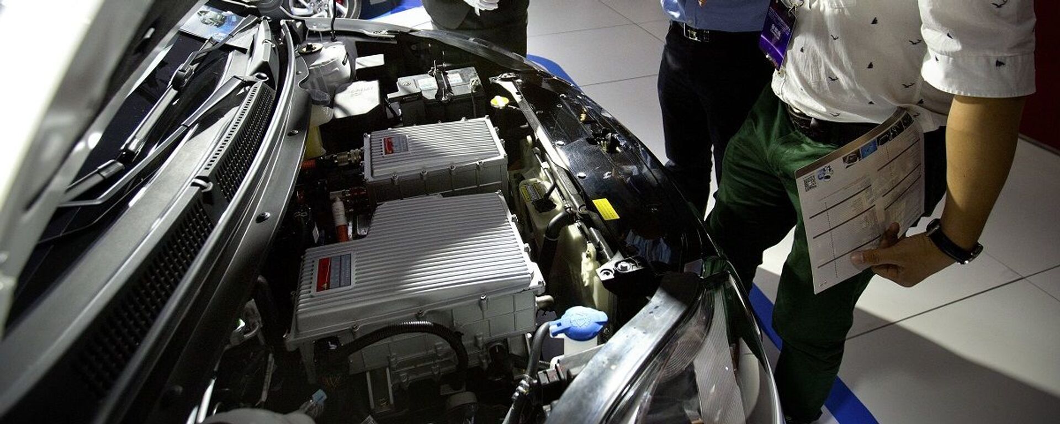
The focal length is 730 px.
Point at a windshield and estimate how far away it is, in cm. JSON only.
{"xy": [108, 146], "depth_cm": 192.6}
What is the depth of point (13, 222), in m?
1.338
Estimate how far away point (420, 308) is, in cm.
206.7
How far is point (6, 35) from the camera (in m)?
1.503
